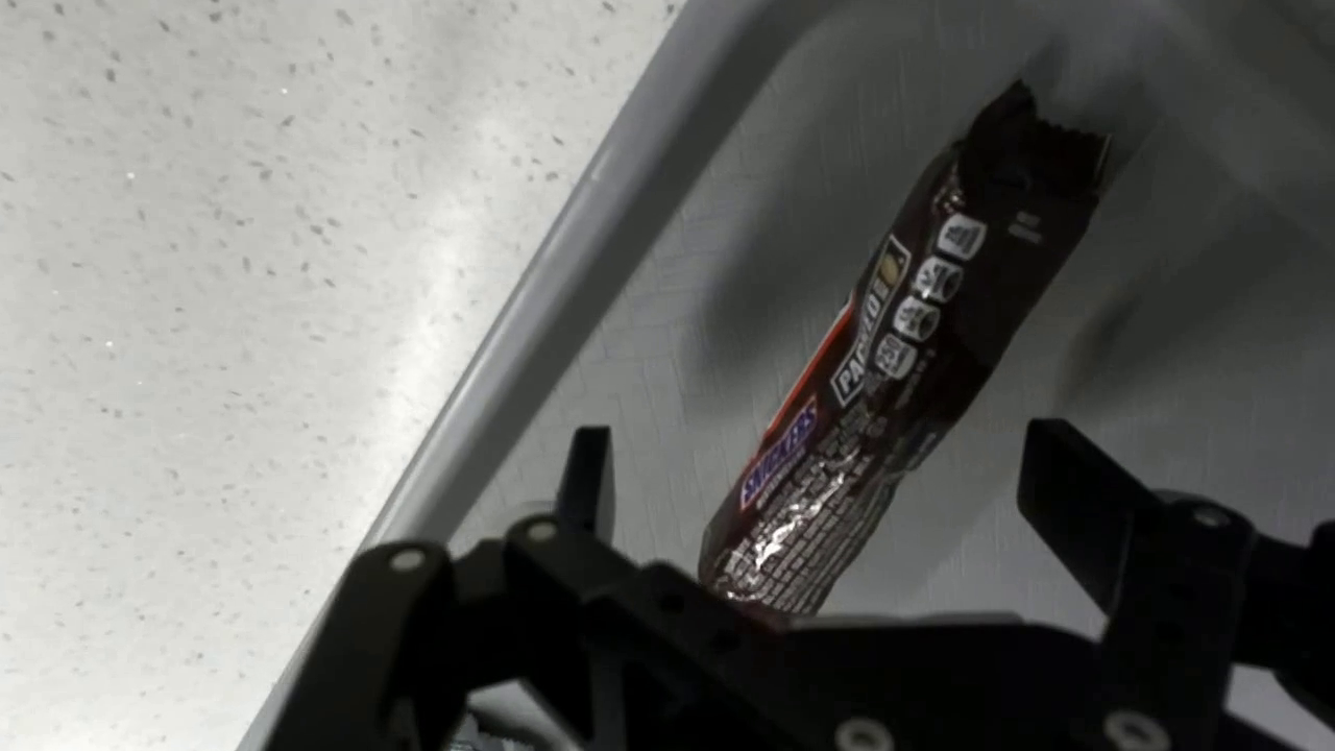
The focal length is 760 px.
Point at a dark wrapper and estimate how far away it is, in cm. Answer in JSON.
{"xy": [989, 225], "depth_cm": 13.8}
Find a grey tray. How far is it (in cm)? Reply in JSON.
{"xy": [799, 102], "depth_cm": 16.0}
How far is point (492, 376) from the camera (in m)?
0.183
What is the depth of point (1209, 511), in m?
0.112
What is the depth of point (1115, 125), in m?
0.153
